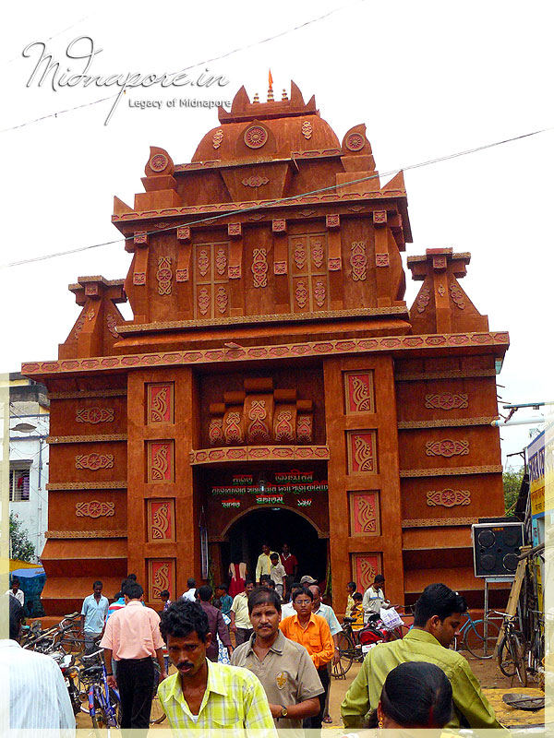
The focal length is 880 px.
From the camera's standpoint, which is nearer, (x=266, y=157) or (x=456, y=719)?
(x=456, y=719)

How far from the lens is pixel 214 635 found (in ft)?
31.7

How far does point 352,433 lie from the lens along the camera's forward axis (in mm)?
17594

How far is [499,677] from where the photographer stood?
43.9ft

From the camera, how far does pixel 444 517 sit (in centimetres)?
1752

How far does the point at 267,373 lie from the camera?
18.7 metres

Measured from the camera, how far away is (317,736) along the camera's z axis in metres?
6.06

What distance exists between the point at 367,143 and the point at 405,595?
9.71 m

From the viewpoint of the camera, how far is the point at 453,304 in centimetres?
1884

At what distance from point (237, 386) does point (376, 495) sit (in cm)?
387

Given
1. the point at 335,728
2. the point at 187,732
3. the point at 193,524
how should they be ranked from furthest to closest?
the point at 193,524 → the point at 335,728 → the point at 187,732

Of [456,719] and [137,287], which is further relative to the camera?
[137,287]

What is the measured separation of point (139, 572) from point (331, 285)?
23.5 feet

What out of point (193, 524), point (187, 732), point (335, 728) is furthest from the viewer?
point (193, 524)

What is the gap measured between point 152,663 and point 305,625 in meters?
2.01

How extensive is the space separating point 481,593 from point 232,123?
12.4 metres

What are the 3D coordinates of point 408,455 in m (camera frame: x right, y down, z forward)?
(2.69, 1.76, 17.89)

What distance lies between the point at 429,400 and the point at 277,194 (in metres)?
5.62

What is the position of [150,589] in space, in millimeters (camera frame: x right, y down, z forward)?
(-2578, 4523, 17906)

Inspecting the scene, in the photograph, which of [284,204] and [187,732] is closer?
[187,732]

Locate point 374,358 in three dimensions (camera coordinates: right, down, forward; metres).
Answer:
(1.96, -0.21, 17.66)

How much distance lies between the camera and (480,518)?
16.3 m

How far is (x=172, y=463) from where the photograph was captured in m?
18.2
